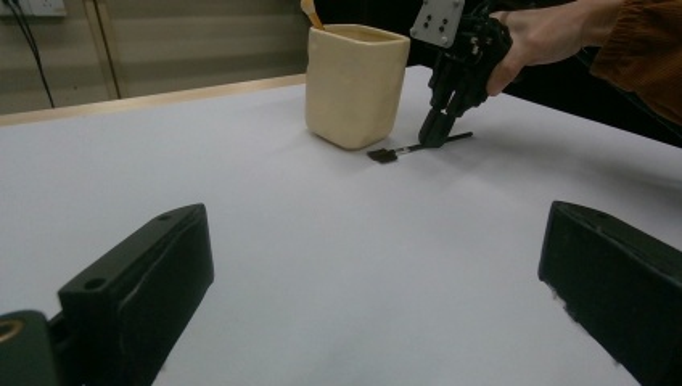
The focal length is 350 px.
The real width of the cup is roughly four inches.
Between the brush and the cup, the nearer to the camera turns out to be the cup.
